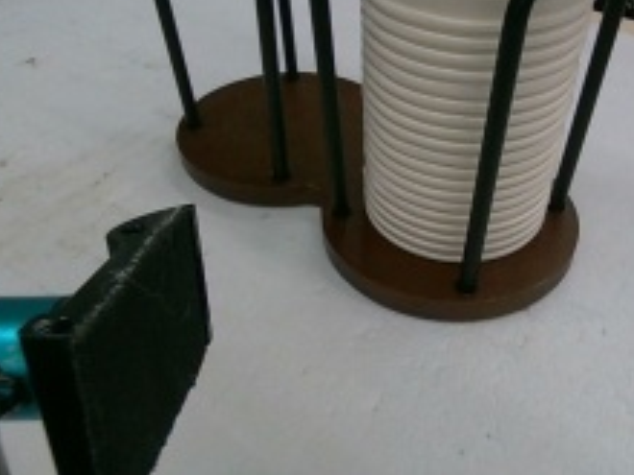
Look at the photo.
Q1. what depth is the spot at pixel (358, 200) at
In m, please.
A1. 0.268 metres

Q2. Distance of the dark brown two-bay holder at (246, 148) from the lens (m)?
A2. 0.304 metres

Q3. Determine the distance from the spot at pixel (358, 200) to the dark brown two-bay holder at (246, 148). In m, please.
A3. 0.067 metres

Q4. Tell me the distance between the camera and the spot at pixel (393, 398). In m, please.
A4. 0.207 metres

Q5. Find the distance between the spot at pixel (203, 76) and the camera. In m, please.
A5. 0.387 metres

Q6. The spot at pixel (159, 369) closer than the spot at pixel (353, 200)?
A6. yes

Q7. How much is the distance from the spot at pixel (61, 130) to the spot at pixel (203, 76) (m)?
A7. 0.086 metres

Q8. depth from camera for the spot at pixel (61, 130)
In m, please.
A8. 0.349 metres

